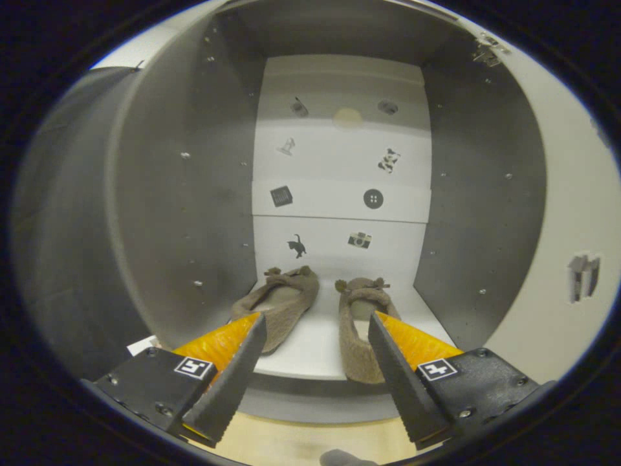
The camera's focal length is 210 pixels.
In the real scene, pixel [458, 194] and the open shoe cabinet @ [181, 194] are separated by 370 mm, point to point.
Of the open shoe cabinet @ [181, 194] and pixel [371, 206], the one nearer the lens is the open shoe cabinet @ [181, 194].
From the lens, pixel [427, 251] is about 366 mm away.
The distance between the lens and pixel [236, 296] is 326 mm.
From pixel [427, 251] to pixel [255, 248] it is 341 mm.
